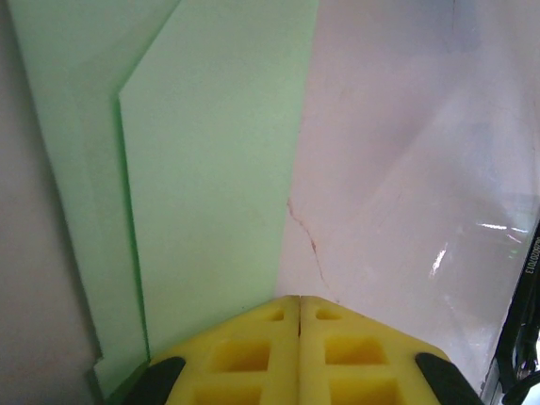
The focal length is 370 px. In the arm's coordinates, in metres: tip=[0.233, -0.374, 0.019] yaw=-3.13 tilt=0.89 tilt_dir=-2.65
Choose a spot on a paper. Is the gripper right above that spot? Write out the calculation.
Paper: pixel (218, 170)
Going straight down, the gripper lands at: (281, 308)
Offset right in the picture ≈ -0.019 m
Offset up in the picture ≈ 0.038 m
Picture right, in the arm's axes = (cos(yaw), sin(yaw)) = (cos(-3.13), sin(-3.13)) = (-1.000, -0.012)
Picture up, in the arm's axes = (-sin(yaw), cos(yaw)) = (0.012, -1.000)
Move = offset right × picture right + offset up × picture up = -0.019 × (-1.000, -0.012) + 0.038 × (0.012, -1.000) = (0.019, -0.038) m
Target = tip + move = (0.233, -0.374) + (0.019, -0.038) = (0.252, -0.412) m
Length of the move = √(0.019² + (-0.038)²) = 0.042 m
Lined up (within 0.02 m)? 0.042 ≥ 0.02, so no
